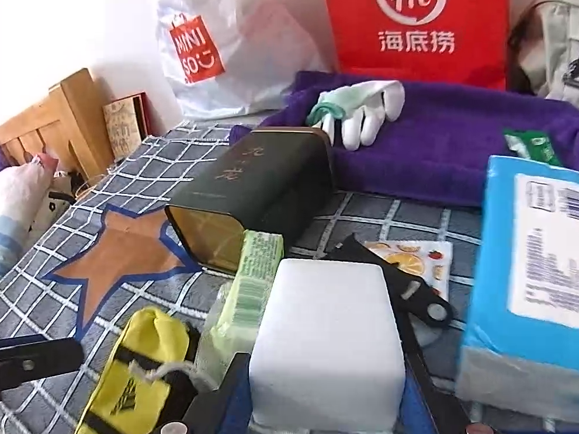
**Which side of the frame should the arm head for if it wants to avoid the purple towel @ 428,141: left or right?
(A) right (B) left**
B

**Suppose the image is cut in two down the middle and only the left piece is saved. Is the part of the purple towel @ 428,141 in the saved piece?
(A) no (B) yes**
A

